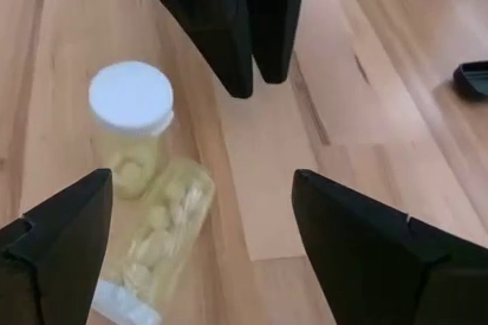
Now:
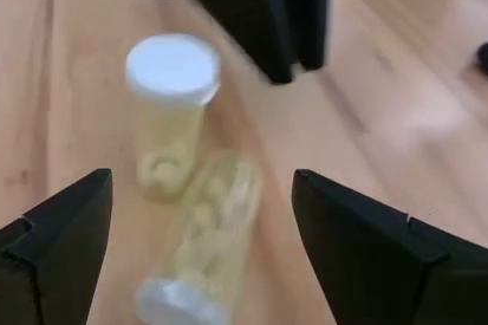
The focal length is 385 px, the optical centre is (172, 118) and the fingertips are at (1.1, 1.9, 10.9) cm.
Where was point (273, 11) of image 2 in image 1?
[235, 37]
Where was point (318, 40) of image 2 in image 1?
[283, 60]
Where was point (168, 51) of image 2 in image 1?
[129, 79]
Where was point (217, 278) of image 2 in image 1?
[159, 276]
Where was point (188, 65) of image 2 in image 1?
[146, 96]
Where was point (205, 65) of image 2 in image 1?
[163, 95]
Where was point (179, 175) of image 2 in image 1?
[141, 176]
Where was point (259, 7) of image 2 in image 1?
[223, 31]
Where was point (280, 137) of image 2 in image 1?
[243, 141]
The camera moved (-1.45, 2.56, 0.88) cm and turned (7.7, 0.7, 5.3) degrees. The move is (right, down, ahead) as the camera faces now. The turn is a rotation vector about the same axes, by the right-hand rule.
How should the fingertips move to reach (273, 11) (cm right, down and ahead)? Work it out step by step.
In image 1: (235, 37)
Lens distortion: small
Without the rotation = (235, 37) rotated by (-7.7, -0.7, -5.3) degrees = (224, 85)
Parallax in y = 85 - 11 = 74 px
Pixels from centre = 85 - 118 = -33 px
Depth = (focal length × move down - pixels from centre × move ahead) / parallax = (385 × 2.56 - (-33) × 0.88) / 74 = (985.6 - (-29.04)) / 74 = 1014.64 / 74 = 13.7 cm
Right of the camera = (x - centre x) × depth / focal length = (273 - 172) × 13.7 / 385 = 3.6 cm
Down from the camera = (y - centre y) × depth / focal length = (11 - 118) × 13.7 / 385 = -3.8 cm
From the fingertips = (right, down, depth) - fingertips = (3.6, -3.8, 13.7) - (1.1, 1.9, 10.9) = (2.5, -5.7, 2.8) cm
Would the fingertips close on that exact spot? no
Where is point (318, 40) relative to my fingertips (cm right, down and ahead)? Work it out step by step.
In image 1: (283, 60)
Lens distortion: small
Without the rotation = (283, 60) rotated by (-7.7, -0.7, -5.3) degrees = (273, 103)
Parallax in y = 103 - 40 = 63 px
Pixels from centre = 103 - 118 = -15 px
Depth = (focal length × move down - pixels from centre × move ahead) / parallax = (385 × 2.56 - (-15) × 0.88) / 63 = (985.6 - (-13.2)) / 63 = 998.8 / 63 = 15.9 cm
Right of the camera = (x - centre x) × depth / focal length = (318 - 172) × 15.9 / 385 = 6.0 cm
Down from the camera = (y - centre y) × depth / focal length = (40 - 118) × 15.9 / 385 = -3.2 cm
From the fingertips = (right, down, depth) - fingertips = (6.0, -3.2, 15.9) - (1.1, 1.9, 10.9) = (4.9, -5.1, 5.0) cm
Would the fingertips close on that exact spot? no
